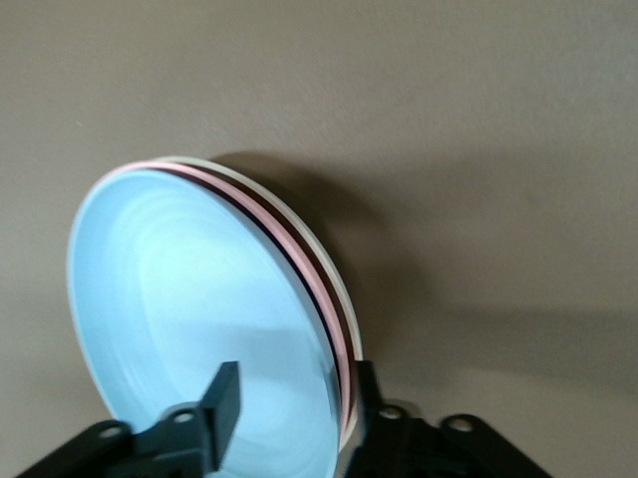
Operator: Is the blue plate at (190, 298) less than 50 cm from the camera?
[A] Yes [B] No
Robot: A
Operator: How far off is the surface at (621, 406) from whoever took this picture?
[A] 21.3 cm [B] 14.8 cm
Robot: B
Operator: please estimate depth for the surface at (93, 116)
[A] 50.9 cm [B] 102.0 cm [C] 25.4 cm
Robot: C
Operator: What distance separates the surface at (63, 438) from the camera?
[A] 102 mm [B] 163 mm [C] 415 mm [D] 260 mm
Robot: C
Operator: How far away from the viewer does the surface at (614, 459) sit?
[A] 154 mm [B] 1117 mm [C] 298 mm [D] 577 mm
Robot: A
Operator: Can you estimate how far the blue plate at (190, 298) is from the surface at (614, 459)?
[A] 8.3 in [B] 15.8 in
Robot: A
